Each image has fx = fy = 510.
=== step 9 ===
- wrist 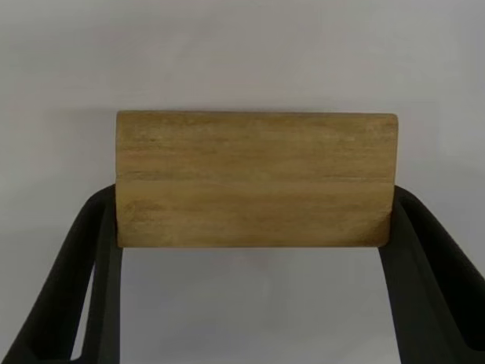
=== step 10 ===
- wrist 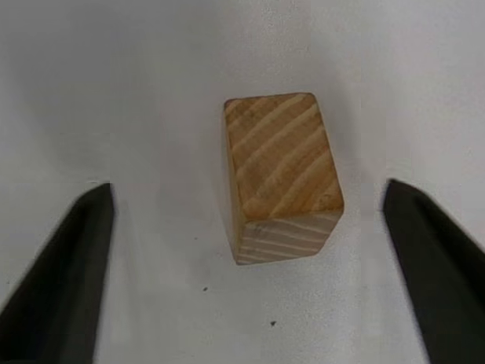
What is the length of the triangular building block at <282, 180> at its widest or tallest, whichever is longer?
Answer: Approx. 47 millimetres.
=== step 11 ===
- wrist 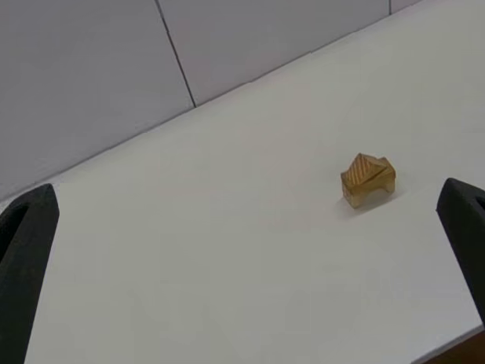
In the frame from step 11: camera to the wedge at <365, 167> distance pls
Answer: Approx. 630 millimetres.
